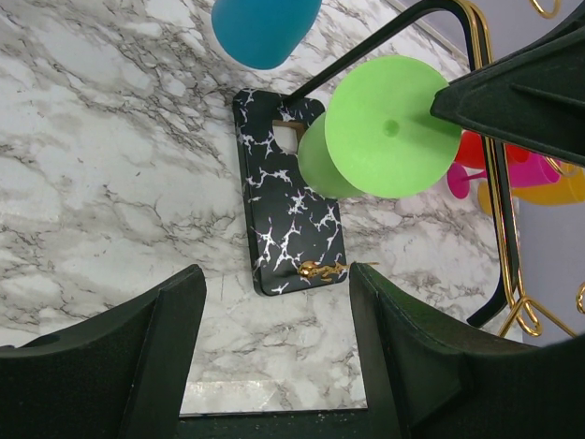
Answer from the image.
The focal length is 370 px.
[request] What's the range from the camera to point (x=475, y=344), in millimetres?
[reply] 67 mm
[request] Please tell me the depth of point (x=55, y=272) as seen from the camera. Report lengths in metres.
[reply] 0.34 m
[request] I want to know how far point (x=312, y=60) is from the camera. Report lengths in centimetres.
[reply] 56 cm
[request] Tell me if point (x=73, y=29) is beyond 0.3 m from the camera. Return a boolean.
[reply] True
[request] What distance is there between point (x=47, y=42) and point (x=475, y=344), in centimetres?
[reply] 45 cm
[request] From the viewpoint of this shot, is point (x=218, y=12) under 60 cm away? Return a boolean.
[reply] True
